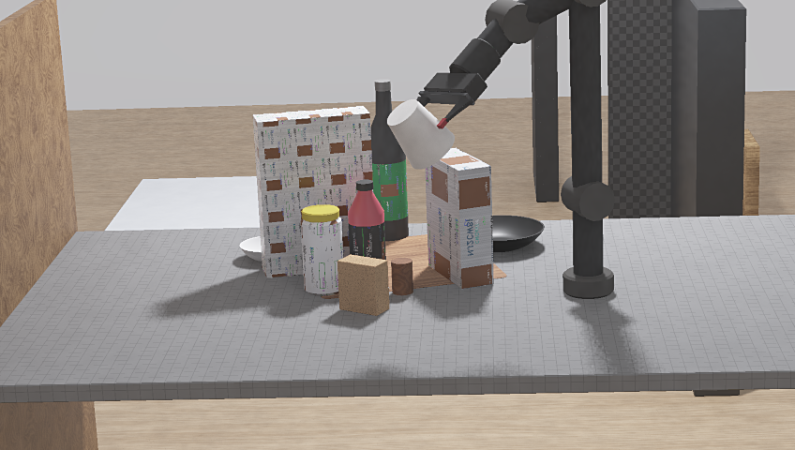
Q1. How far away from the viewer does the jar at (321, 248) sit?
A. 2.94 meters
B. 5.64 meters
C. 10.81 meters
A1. A. 2.94 meters

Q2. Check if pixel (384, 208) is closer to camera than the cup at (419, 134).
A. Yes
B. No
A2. B. No

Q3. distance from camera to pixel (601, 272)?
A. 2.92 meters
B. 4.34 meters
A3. A. 2.92 meters

